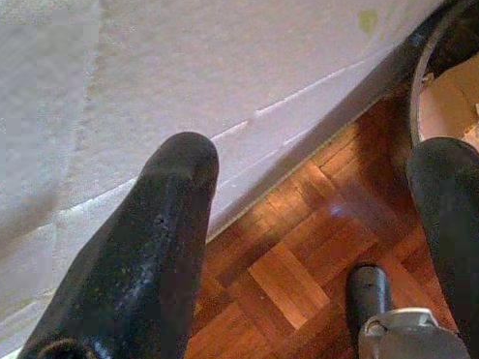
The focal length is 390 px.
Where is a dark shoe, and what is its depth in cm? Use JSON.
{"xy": [369, 298], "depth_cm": 57.1}
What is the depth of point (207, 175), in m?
0.09
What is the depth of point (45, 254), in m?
0.17
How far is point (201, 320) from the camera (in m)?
0.63
